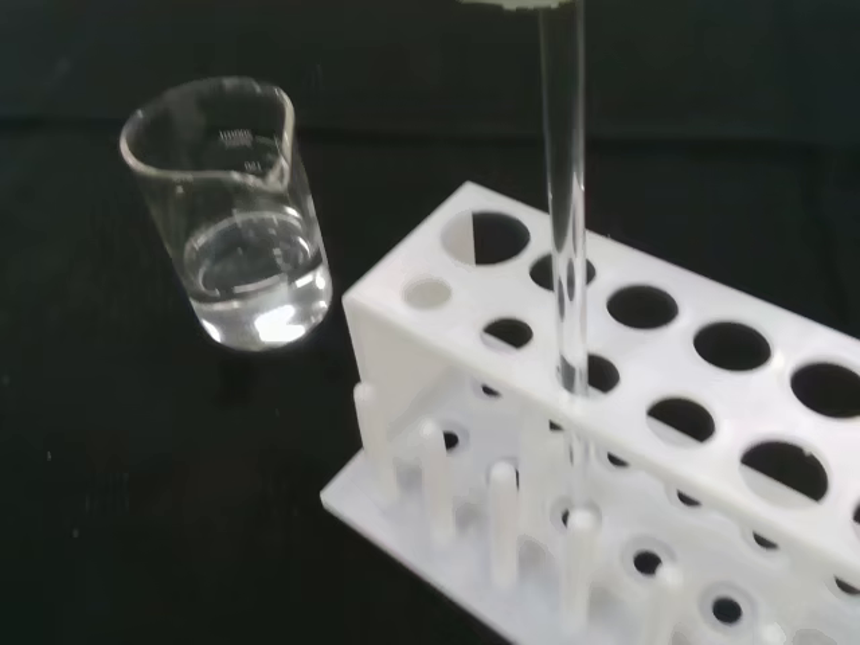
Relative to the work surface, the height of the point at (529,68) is zero centimetres.
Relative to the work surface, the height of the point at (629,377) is nine centimetres.
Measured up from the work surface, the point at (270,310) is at two centimetres.
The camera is twenty-eight centimetres above the work surface.
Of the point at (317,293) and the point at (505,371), the point at (505,371) is higher.
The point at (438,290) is eight centimetres above the work surface.
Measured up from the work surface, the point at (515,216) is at nine centimetres.
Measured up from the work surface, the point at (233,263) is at five centimetres.
